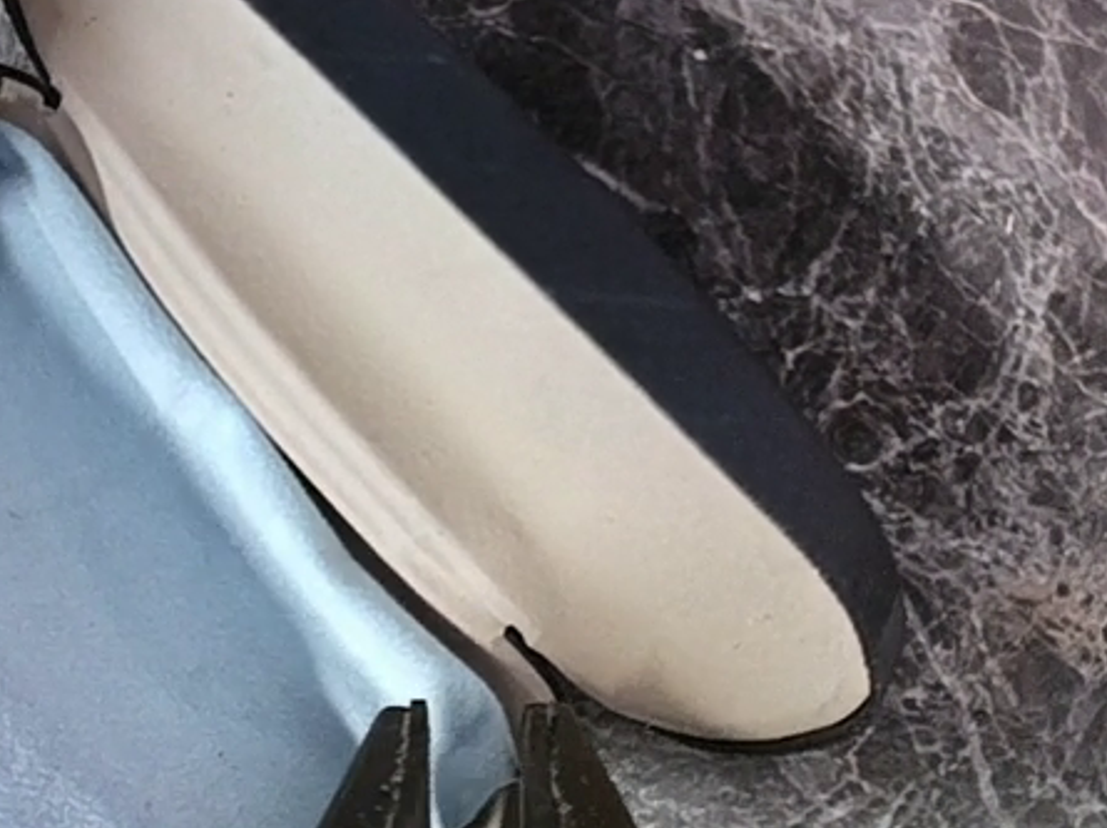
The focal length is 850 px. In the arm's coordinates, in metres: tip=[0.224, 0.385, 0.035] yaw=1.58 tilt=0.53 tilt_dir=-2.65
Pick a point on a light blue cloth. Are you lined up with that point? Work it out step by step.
Light blue cloth: pixel (123, 617)
Where the gripper would land: (499, 701)
Gap right in the image ≈ -0.044 m
Gap up in the image ≈ 0.012 m
Image right, in the arm's axes = (cos(yaw), sin(yaw)) = (cos(1.58), sin(1.58)) = (-0.009, 1.000)
Image up, in the arm's axes = (-sin(yaw), cos(yaw)) = (-1.000, -0.009)
Move = gap right × image right + gap up × image up = -0.044 × (-0.009, 1.000) + 0.012 × (-1.000, -0.009) = (-0.012, -0.044) m
Goal = tip + move = (0.224, 0.385) + (-0.012, -0.044) = (0.212, 0.341) m
Distance to move = √((-0.012)² + (-0.044)²) = 0.046 m
Lined up (within 0.02 m)? 0.046 ≥ 0.02, so no
